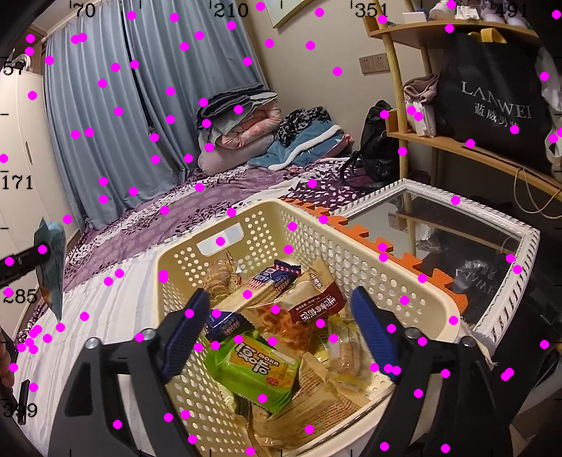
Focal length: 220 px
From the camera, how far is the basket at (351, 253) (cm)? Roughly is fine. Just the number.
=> 19
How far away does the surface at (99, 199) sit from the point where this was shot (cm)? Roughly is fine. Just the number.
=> 121
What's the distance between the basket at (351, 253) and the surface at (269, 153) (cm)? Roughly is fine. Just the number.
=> 129
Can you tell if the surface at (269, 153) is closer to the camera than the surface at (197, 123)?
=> no
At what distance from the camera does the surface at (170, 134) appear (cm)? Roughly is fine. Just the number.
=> 132
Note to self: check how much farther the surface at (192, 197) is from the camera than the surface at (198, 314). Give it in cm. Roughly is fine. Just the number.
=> 106
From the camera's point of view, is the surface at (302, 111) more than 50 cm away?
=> yes
